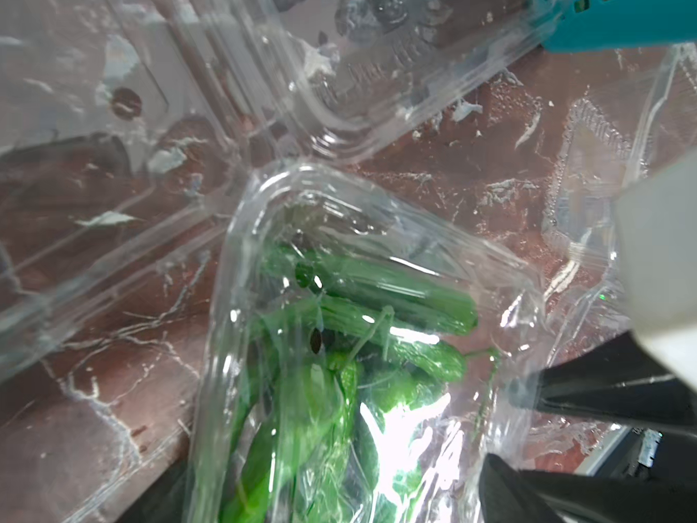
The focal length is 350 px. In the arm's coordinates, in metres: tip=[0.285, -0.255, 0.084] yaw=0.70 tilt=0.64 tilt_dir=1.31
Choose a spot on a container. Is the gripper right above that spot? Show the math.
Container: at (377, 324)
Going straight down, the gripper lands at: (257, 380)
Offset right in the picture: about 0.046 m
Offset up in the picture: about 0.023 m
Picture right, in the arm's axes = (cos(yaw), sin(yaw)) = (cos(0.70), sin(0.70)) = (0.765, 0.644)
Picture up, in the arm's axes = (-sin(yaw), cos(yaw)) = (-0.644, 0.765)
Move = offset right * picture right + offset up * picture up = 0.046 * (0.765, 0.644) + 0.023 * (-0.644, 0.765) = (0.020, 0.047) m
Goal = tip + move = (0.285, -0.255) + (0.020, 0.047) = (0.305, -0.208) m
Distance to move = sqrt(0.020^2 + 0.047^2) = 0.051 m
Lined up (within 0.02 m)? 0.051 >= 0.02, so no
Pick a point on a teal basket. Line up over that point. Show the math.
Teal basket: at (635, 5)
Going straight down, the gripper lands at: (257, 380)
Offset right in the picture: about 0.169 m
Offset up in the picture: about 0.159 m
Picture right, in the arm's axes = (cos(yaw), sin(yaw)) = (cos(0.70), sin(0.70)) = (0.765, 0.644)
Picture up, in the arm's axes = (-sin(yaw), cos(yaw)) = (-0.644, 0.765)
Move = offset right * picture right + offset up * picture up = 0.169 * (0.765, 0.644) + 0.159 * (-0.644, 0.765) = (0.027, 0.230) m
Goal = tip + move = (0.285, -0.255) + (0.027, 0.230) = (0.312, -0.025) m
Distance to move = sqrt(0.027^2 + 0.230^2) = 0.232 m
Already lined up (within 0.02 m)? 0.232 >= 0.02, so no
